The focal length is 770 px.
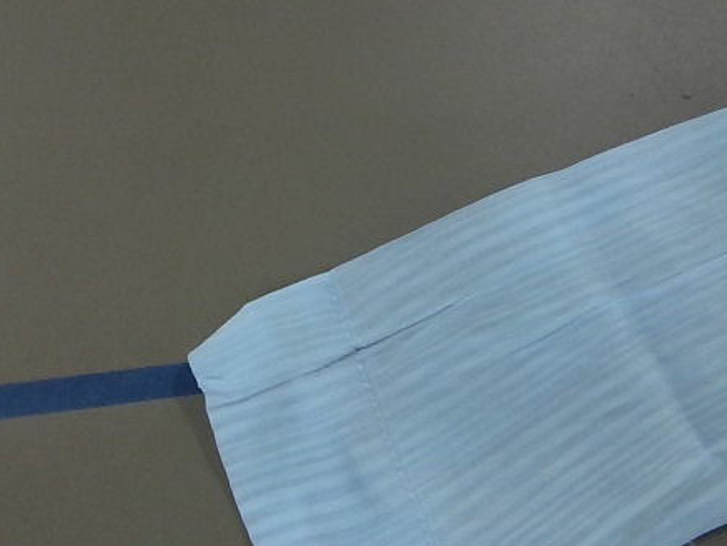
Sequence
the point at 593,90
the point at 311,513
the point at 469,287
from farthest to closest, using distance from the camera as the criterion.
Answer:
the point at 593,90
the point at 469,287
the point at 311,513

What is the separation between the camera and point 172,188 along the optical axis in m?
0.248

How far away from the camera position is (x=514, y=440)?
235 millimetres

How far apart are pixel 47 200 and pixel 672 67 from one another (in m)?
0.222

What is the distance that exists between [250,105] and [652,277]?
145mm

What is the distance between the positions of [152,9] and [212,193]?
0.234 feet

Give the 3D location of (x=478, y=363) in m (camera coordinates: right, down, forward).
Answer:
(0.036, 0.028, 0.240)

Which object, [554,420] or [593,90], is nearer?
[554,420]

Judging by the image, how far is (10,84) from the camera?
0.252 metres

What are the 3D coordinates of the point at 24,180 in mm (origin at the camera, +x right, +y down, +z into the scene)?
(-106, -29, 243)

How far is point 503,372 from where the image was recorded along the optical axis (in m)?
0.240

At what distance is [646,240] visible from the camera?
0.259 meters

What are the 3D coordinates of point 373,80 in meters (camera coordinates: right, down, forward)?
(0.003, -0.066, 0.266)

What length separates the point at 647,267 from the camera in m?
0.257

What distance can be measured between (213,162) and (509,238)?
100 mm

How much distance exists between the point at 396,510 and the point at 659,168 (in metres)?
0.147

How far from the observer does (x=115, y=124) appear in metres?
0.252

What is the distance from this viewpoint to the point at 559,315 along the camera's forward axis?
0.814ft

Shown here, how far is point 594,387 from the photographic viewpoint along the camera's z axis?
0.795 feet

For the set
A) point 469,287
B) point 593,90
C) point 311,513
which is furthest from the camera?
point 593,90

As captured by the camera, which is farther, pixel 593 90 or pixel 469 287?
pixel 593 90

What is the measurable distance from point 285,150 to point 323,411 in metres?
0.087
